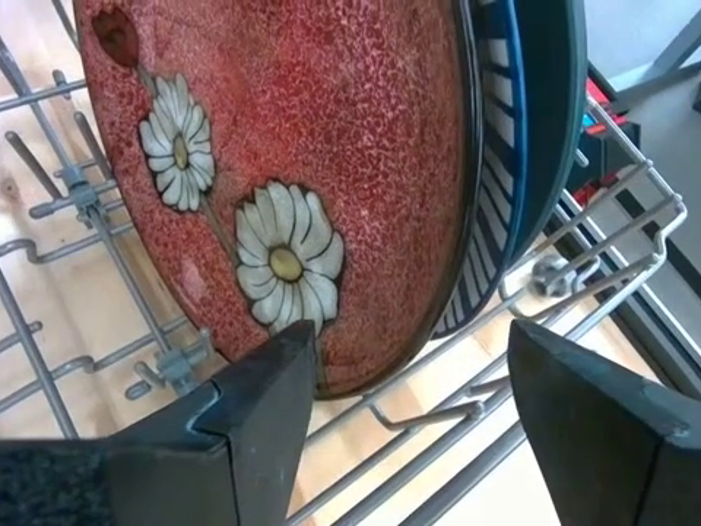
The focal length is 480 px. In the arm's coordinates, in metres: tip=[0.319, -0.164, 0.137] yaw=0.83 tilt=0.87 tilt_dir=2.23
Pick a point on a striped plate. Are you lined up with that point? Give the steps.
Striped plate: pixel (491, 218)
Spot straight below the gripper: (391, 384)
Offset right in the picture ≈ 0.012 m
Offset up in the picture ≈ 0.026 m
Picture right, in the arm's axes = (cos(yaw), sin(yaw)) = (cos(0.83), sin(0.83)) = (0.675, 0.738)
Picture up, in the arm's axes = (-sin(yaw), cos(yaw)) = (-0.738, 0.675)
Move = offset right × picture right + offset up × picture up = 0.012 × (0.675, 0.738) + 0.026 × (-0.738, 0.675) = (-0.011, 0.026) m
Target = tip + move = (0.319, -0.164) + (-0.011, 0.026) = (0.308, -0.138) m
Distance to move = √((-0.011)² + 0.026²) = 0.028 m
Lined up (within 0.02 m)? 0.028 ≥ 0.02, so no
